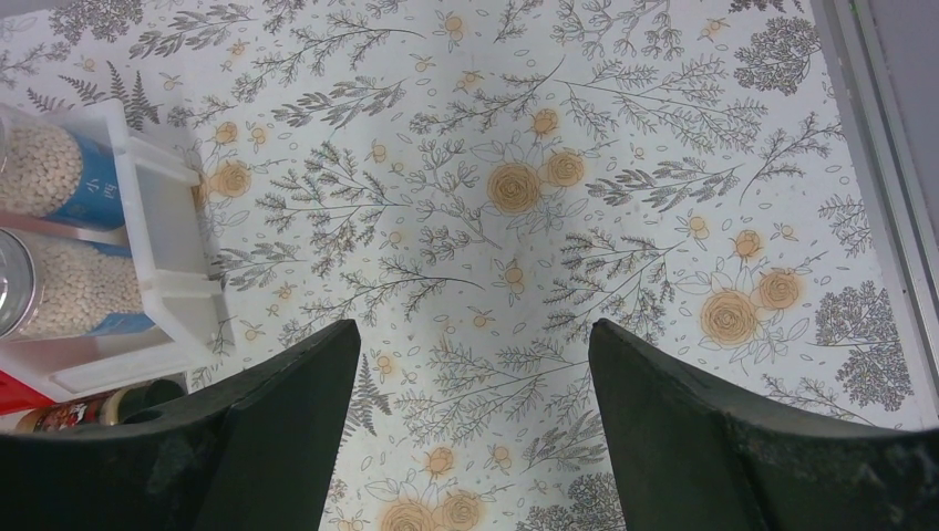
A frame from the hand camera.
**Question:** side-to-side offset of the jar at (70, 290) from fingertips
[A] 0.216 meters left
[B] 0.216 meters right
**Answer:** A

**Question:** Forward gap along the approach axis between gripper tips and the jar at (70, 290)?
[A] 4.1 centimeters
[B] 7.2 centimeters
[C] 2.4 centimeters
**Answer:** B

